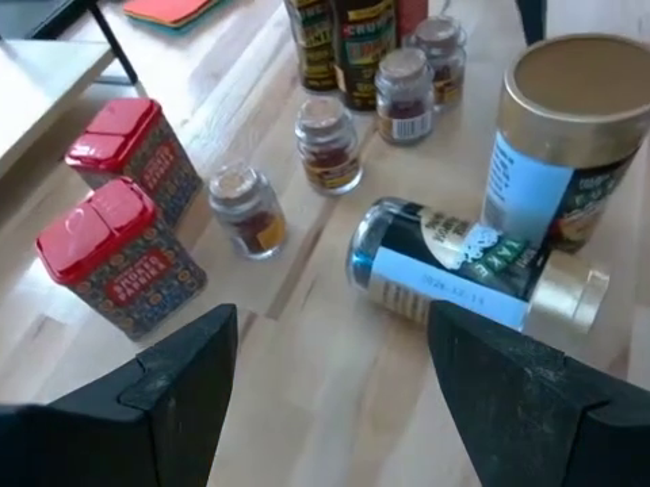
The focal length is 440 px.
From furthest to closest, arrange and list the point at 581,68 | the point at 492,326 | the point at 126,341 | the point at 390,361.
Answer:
the point at 126,341 > the point at 390,361 > the point at 581,68 > the point at 492,326

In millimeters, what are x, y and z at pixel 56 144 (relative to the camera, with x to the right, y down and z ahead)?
(-273, -101, 422)

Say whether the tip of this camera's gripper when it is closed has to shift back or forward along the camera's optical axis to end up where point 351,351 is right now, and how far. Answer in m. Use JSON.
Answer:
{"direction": "forward", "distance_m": 0.141}

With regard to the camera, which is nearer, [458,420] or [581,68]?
[458,420]

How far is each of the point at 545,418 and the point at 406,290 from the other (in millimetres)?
149

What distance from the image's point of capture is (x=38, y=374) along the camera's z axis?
0.894 ft

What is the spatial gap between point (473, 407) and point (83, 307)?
29.3 cm

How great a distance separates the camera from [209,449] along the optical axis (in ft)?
0.267

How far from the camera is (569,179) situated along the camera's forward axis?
19.5cm

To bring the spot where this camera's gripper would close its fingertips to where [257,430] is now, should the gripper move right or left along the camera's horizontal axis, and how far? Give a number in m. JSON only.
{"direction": "left", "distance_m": 0.037}

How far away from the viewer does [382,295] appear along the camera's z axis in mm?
227

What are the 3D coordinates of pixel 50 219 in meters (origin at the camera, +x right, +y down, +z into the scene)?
(-0.238, -0.021, 0.359)

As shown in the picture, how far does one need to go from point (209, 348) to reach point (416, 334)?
188 millimetres

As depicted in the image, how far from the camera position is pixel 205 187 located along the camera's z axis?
349 mm

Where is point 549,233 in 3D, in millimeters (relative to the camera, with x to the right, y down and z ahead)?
(111, -5, 227)

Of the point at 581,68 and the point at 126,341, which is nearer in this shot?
the point at 581,68

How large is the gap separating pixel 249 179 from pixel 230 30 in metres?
0.314

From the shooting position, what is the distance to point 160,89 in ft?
1.462

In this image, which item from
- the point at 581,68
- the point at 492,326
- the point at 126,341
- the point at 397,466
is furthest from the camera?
the point at 126,341

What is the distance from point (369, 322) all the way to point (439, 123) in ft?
0.568

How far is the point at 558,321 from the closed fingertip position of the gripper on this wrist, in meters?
0.128

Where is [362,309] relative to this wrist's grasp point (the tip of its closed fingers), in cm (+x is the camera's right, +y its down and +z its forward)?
(2.1, 1.9, 15.5)

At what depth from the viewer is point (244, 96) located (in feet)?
1.346

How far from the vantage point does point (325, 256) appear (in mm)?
291

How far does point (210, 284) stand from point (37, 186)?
0.232 metres

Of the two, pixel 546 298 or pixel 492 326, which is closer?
pixel 492 326

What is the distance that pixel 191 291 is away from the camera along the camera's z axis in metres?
0.286
